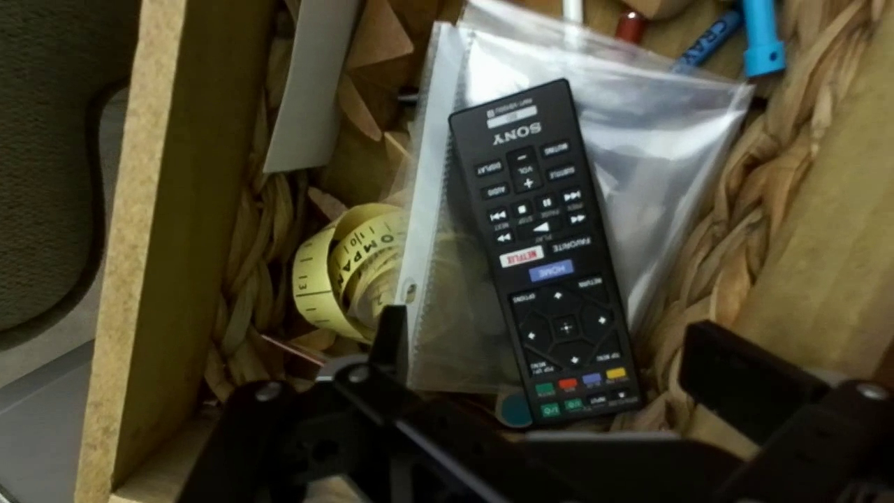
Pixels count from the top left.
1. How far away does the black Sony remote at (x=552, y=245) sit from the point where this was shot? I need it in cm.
18.6 centimeters
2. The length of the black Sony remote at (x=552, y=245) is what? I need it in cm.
12.5 centimeters
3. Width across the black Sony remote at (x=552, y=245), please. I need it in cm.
4.2 centimeters
